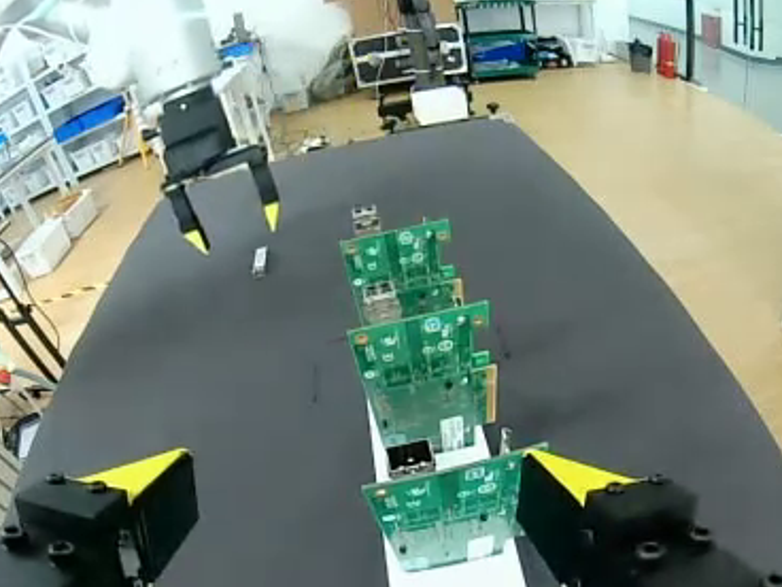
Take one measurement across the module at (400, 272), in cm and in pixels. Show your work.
Physical size ≈ 5.7 cm
Endpoints: (350, 283), (442, 264)
Size in the image = √((442 - 350)² + (283 - 264)²) = 94 px
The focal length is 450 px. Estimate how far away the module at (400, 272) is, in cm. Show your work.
Depth = focal length · physical size / size in the image = 450 · 5.7 / 94 = 27.3 cm
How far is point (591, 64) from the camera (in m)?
3.513
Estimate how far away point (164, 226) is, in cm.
70.3
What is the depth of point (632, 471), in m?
0.251
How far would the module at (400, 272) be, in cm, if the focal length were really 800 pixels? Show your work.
Depth = focal length · physical size / size in the image = 800 · 5.7 / 94 = 48.5 cm
